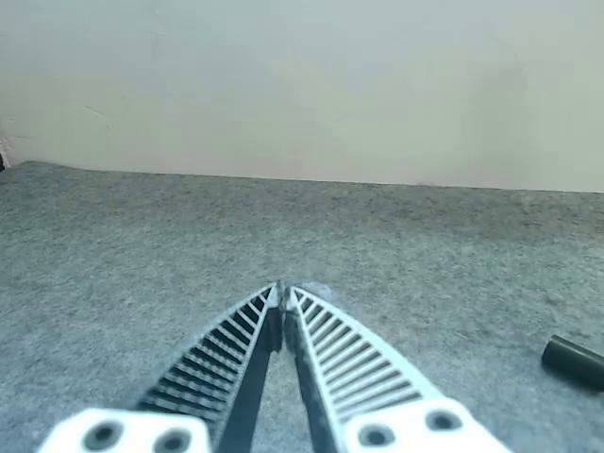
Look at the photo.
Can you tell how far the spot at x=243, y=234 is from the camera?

39.4 cm or so.

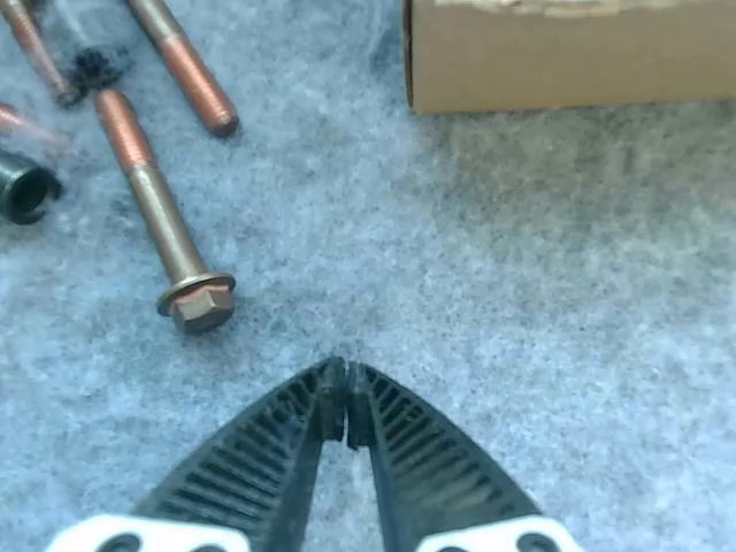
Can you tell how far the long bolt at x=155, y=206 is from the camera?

14.0 cm or so.

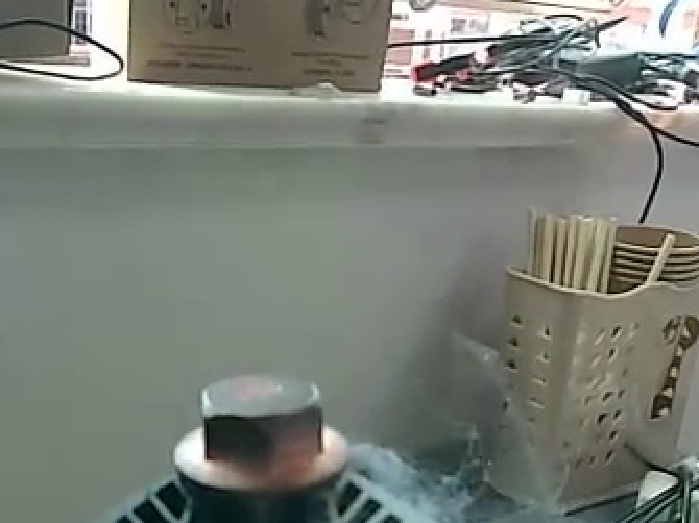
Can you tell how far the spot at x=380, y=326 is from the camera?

66.9 cm or so.

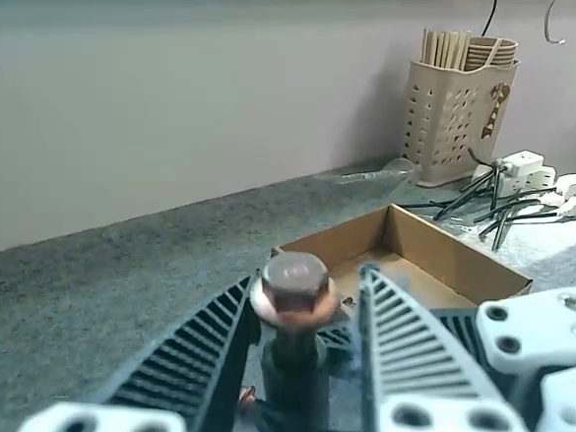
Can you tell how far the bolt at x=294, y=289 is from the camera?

10.9 cm or so.

